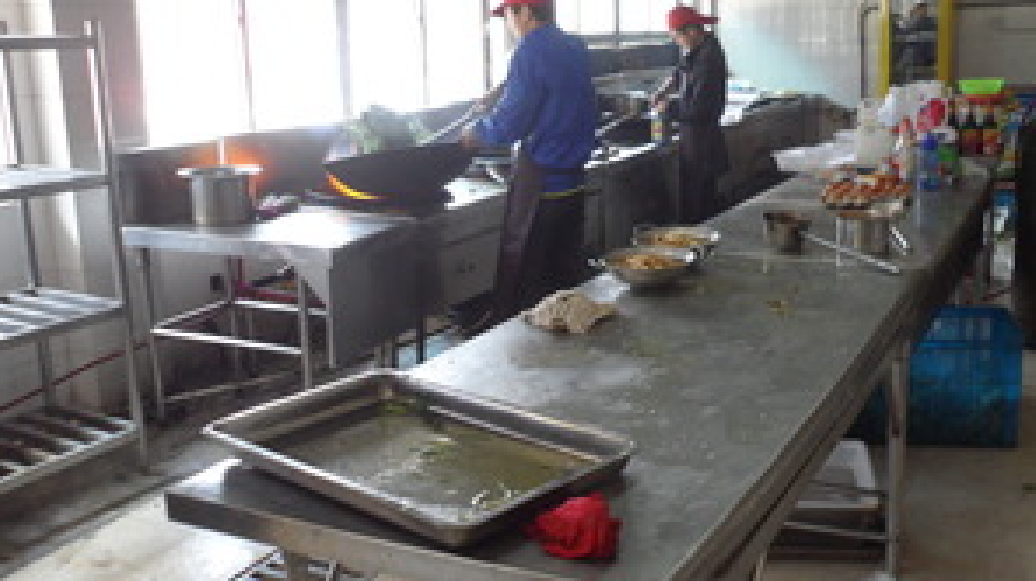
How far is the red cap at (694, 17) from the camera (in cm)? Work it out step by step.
Opposite edges: (666, 25), (716, 19)
Actual size ≈ 28.9 cm
Size in pixels = sqrt((716 - 666)^2 + (25 - 19)^2) = 50 px
Focal length ≈ 1050 px
Distance from the camera = focal length * actual size / size in pixels = 1050 * 28.9 / 50 = 606.9 cm
